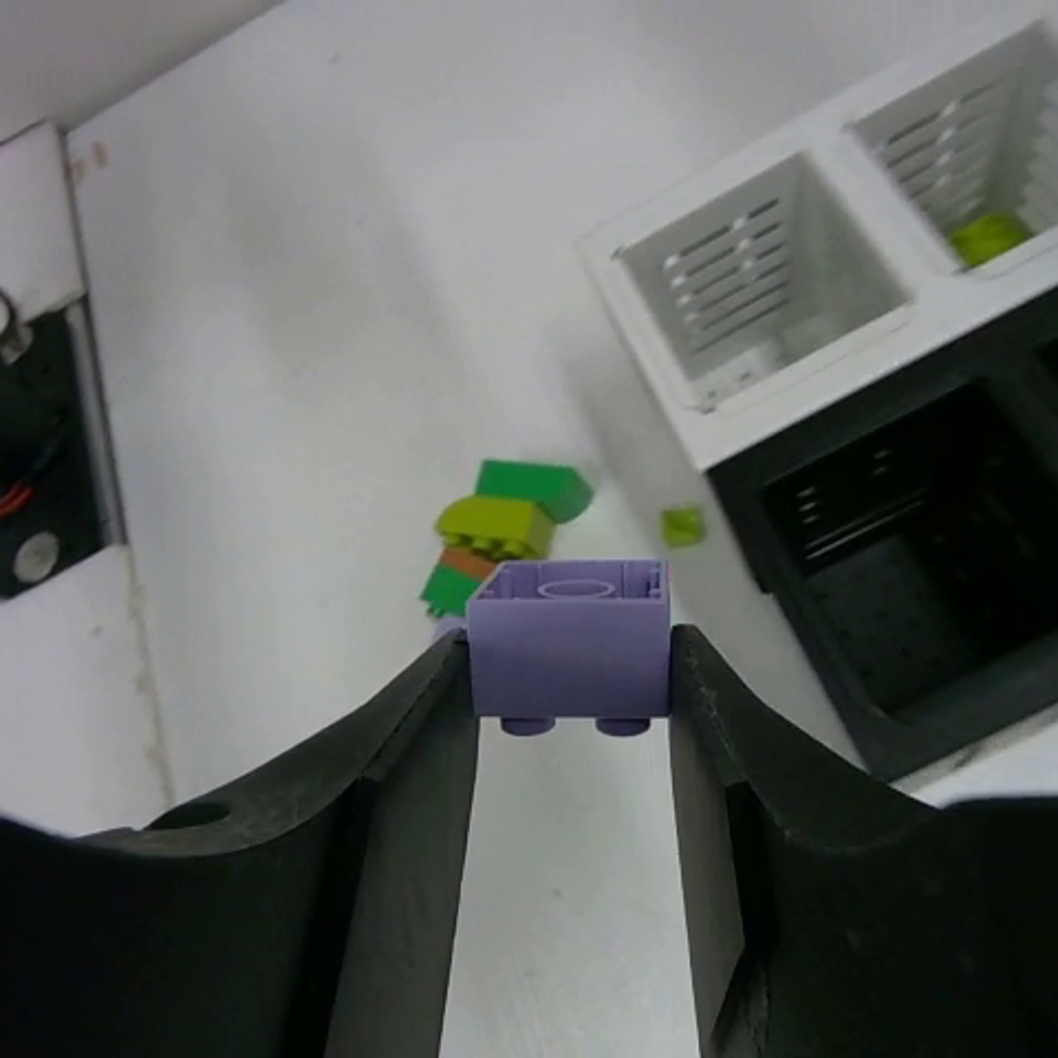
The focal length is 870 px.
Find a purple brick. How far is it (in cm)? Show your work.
Position in the image: (569, 638)
Opposite edges: (470, 648), (668, 648)
Span in pixels = 668 - 470 = 198 px
Real span ≈ 3.1 cm
Distance = focal length * real span / span in pixels = 870 * 3.1 / 198 = 13.6 cm
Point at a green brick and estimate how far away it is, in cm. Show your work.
Position in the image: (560, 490)
Opposite edges: (481, 466), (589, 504)
Span in pixels = sqrt((589 - 481)^2 + (504 - 466)^2) = 114 px
Real span ≈ 5.4 cm
Distance = focal length * real span / span in pixels = 870 * 5.4 / 114 = 41.2 cm
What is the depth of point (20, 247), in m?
0.621
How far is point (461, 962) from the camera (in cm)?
37.1
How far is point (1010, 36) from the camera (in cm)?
29.6
